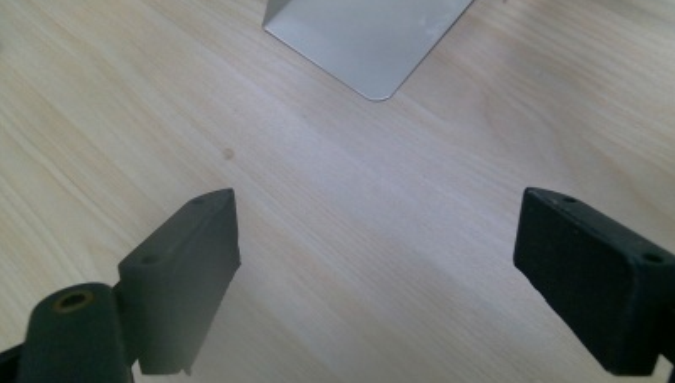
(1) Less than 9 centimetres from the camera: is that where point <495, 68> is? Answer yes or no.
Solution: No.
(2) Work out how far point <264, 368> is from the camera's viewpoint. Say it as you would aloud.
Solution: Sixteen centimetres.
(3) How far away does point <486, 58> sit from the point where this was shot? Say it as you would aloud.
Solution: Nineteen centimetres.
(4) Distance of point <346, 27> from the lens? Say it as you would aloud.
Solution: Twenty centimetres.
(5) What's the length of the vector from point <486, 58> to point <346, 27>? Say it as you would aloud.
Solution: Eight centimetres.
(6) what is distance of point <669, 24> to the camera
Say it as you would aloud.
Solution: Eighteen centimetres.
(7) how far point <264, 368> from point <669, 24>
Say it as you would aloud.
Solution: Twenty-six centimetres.
